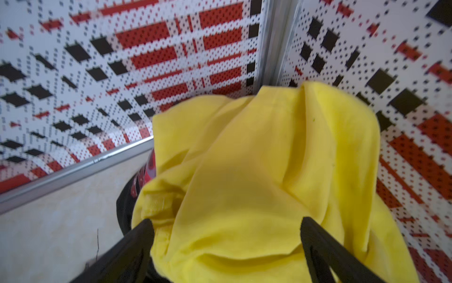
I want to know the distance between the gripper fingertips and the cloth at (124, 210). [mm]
Right now, the cloth at (124, 210) is 226 millimetres from the gripper tips.
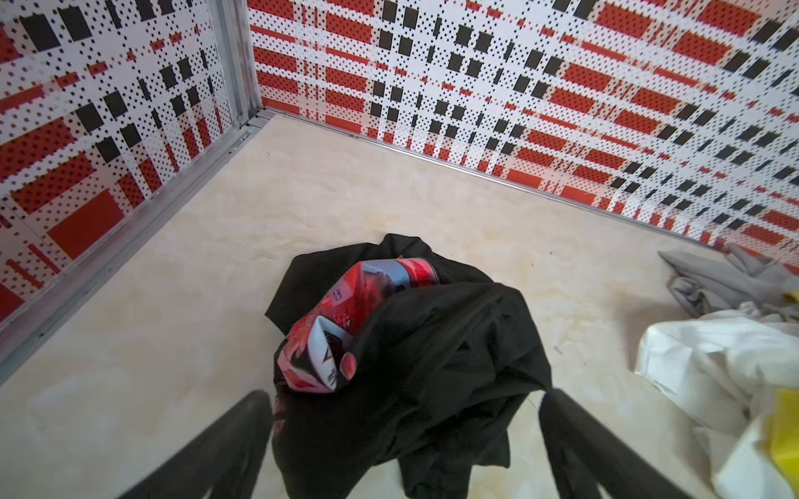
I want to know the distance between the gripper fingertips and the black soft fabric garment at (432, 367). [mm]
Right now, the black soft fabric garment at (432, 367) is 86 millimetres from the gripper tips.
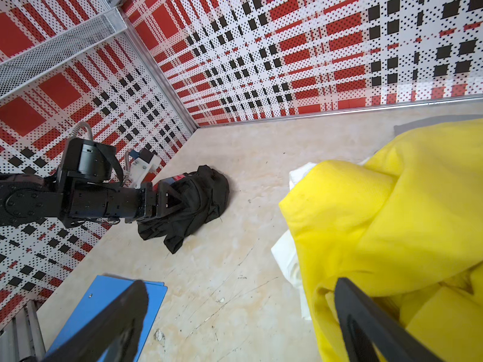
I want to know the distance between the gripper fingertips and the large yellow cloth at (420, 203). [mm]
Right now, the large yellow cloth at (420, 203) is 159 millimetres from the gripper tips.
